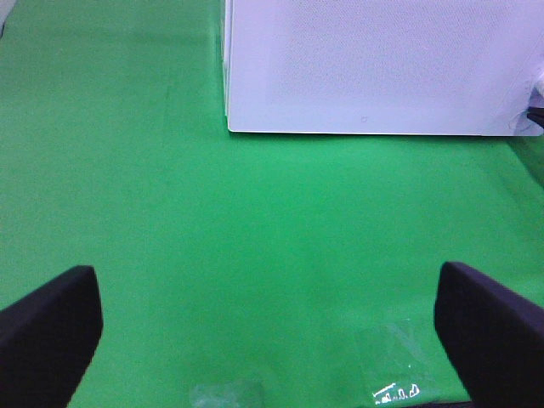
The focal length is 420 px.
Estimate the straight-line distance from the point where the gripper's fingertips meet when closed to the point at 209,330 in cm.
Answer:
27.3

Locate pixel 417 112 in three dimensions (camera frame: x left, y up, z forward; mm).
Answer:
(-182, 90, 521)

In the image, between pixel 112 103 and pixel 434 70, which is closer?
pixel 434 70

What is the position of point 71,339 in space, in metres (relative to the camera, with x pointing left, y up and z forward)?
(0.049, -0.038, 0.104)

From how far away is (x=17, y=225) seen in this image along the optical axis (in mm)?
429

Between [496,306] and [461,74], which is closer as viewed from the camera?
[496,306]

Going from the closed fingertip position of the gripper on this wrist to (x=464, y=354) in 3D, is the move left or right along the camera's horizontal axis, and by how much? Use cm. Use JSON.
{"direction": "right", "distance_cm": 5.0}

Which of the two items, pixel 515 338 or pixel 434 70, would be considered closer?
pixel 515 338

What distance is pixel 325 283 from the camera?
0.409 metres

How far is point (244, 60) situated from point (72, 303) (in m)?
0.372

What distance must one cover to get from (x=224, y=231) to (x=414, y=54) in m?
0.281

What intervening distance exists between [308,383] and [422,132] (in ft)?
1.133

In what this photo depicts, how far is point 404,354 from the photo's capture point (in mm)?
368

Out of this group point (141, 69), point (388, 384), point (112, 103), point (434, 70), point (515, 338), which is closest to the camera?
point (515, 338)

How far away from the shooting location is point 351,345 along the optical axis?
1.216ft

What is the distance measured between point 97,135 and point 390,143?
0.372 m

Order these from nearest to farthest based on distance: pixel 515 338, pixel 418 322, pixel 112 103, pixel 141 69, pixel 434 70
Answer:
pixel 515 338
pixel 418 322
pixel 434 70
pixel 112 103
pixel 141 69

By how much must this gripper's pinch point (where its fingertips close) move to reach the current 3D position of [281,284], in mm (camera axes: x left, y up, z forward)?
(-11, -64, 284)

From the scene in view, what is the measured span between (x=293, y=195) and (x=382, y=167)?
12.3 centimetres

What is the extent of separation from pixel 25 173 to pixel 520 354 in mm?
509

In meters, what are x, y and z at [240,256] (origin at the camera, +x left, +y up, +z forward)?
(0.030, -0.071, 0.422)

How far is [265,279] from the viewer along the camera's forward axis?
407 mm

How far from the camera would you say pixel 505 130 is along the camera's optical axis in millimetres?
554

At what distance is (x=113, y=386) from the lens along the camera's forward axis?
33.6 centimetres

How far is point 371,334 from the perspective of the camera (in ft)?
1.241

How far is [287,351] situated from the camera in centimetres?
36.3

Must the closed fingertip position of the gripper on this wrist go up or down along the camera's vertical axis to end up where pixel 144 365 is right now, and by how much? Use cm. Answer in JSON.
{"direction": "down", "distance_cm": 11.6}
